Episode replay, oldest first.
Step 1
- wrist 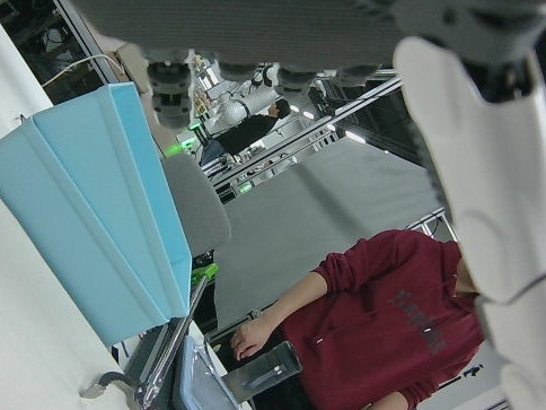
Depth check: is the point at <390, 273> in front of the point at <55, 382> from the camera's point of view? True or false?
false
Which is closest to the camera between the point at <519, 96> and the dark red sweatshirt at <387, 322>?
the point at <519, 96>
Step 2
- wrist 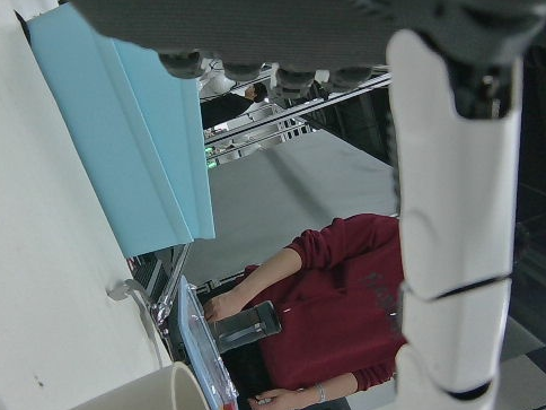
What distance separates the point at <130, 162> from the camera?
61.3 centimetres
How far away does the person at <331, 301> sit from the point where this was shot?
155.2 centimetres
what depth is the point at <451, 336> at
10.6 centimetres
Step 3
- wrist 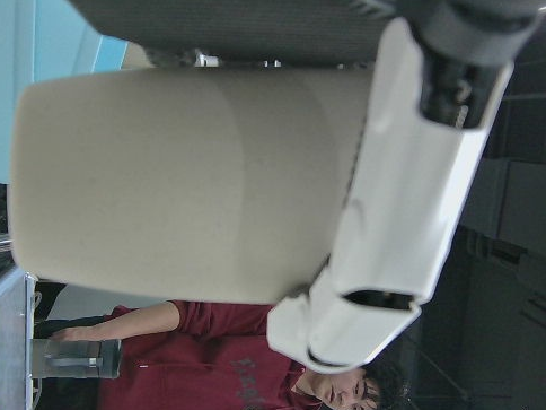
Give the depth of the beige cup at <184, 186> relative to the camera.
10.0 centimetres
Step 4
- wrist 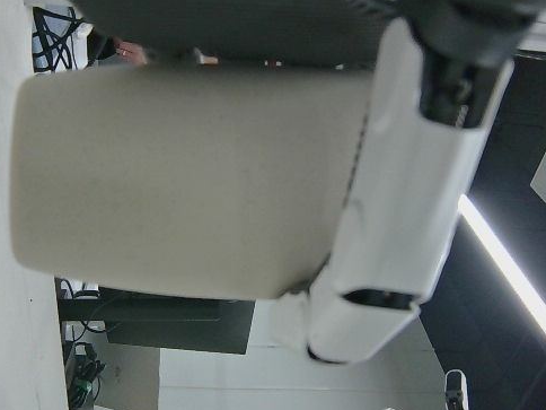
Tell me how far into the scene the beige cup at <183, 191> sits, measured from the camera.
9.9 centimetres
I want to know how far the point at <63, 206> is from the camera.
10.2 centimetres
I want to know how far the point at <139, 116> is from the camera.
10.1 centimetres
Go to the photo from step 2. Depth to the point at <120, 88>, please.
58.5 centimetres
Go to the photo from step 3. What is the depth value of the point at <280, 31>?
9.2 centimetres
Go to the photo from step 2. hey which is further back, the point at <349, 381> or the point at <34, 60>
the point at <349, 381>
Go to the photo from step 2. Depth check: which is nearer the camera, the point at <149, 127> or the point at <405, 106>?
the point at <405, 106>
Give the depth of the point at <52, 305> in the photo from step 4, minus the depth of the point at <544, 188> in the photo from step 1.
64.1 centimetres
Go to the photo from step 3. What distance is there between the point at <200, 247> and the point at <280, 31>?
4.3 centimetres
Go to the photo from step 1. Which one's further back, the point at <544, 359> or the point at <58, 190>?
the point at <58, 190>
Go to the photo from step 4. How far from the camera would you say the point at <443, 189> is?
7.8 centimetres
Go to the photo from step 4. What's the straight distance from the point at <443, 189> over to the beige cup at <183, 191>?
4.7 centimetres
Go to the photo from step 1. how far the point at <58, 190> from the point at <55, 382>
22.6 centimetres
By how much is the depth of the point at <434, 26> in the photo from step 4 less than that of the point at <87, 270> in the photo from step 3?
3.8 centimetres
